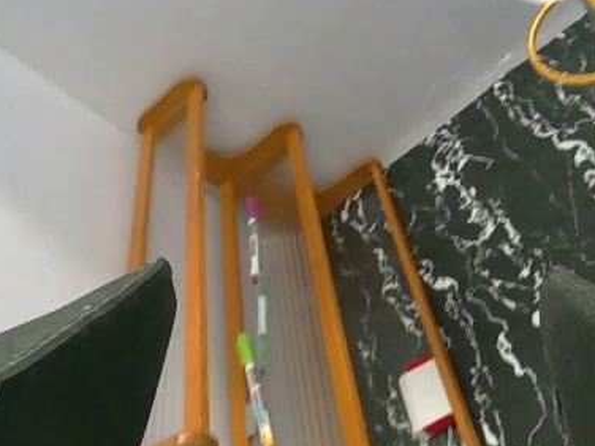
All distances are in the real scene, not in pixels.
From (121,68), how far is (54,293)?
0.320 m

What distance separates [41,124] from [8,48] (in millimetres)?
111

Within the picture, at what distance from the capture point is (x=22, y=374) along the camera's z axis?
3.52 inches

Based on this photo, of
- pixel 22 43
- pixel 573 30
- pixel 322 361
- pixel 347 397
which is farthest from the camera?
pixel 573 30

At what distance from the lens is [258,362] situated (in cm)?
63.8

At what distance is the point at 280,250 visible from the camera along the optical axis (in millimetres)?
731

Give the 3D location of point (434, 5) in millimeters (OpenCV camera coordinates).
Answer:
(177, -281, 777)

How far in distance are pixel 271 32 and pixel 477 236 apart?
355 millimetres

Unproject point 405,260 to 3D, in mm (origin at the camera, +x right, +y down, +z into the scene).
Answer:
(135, 46, 762)

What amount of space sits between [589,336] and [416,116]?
796 mm

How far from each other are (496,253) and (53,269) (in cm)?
46.0

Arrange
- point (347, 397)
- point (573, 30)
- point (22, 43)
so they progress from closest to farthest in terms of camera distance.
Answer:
point (347, 397)
point (22, 43)
point (573, 30)

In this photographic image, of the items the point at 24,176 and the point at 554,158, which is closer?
the point at 24,176

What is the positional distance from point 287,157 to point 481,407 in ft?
1.297

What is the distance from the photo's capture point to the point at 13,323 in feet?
1.669

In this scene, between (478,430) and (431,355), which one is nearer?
(478,430)

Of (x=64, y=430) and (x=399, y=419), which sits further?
(x=399, y=419)

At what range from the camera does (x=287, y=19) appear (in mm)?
760

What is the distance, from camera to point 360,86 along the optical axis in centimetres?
83.4

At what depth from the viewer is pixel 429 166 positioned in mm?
839

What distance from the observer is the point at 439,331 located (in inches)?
27.37

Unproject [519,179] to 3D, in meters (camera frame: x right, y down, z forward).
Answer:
(0.268, -0.052, 0.723)

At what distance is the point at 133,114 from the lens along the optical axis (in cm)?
80.5
